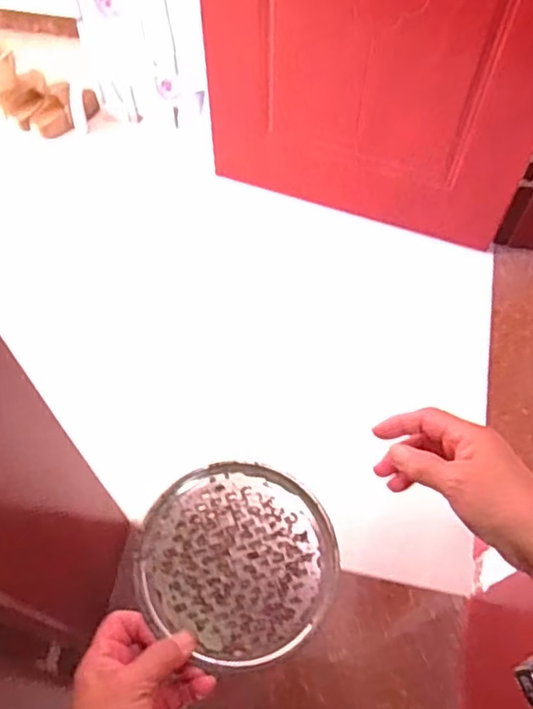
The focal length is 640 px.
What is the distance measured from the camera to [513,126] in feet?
4.574

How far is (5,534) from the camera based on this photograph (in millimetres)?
888

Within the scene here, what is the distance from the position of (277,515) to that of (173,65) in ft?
5.372

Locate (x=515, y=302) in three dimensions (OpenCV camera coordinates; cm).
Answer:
(63.4, -13.3, 164.2)

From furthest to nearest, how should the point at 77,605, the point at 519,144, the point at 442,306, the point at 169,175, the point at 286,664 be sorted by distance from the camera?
the point at 169,175, the point at 442,306, the point at 519,144, the point at 286,664, the point at 77,605

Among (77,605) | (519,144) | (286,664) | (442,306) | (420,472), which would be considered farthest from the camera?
(442,306)

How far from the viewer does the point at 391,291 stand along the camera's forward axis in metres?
1.809

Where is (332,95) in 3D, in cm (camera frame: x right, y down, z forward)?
(15.3, -60.6, 151.3)

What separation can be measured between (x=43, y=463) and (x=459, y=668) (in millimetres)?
889

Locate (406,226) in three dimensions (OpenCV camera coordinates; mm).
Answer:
(379, -348, 1749)

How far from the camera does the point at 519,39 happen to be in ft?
4.085

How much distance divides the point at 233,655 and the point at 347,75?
133.9 centimetres

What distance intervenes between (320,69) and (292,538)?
1.279m

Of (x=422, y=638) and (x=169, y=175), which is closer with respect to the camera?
(x=422, y=638)

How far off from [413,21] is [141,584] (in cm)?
125.6

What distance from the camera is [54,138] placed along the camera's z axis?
196.9 cm

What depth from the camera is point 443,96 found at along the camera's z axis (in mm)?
1416

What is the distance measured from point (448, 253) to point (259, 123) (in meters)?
0.608

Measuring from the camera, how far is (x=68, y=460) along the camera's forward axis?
37.46 inches

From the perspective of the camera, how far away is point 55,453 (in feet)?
3.029

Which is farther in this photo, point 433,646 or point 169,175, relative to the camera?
point 169,175

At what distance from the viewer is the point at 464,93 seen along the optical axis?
138.6cm

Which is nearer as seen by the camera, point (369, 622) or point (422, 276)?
point (369, 622)
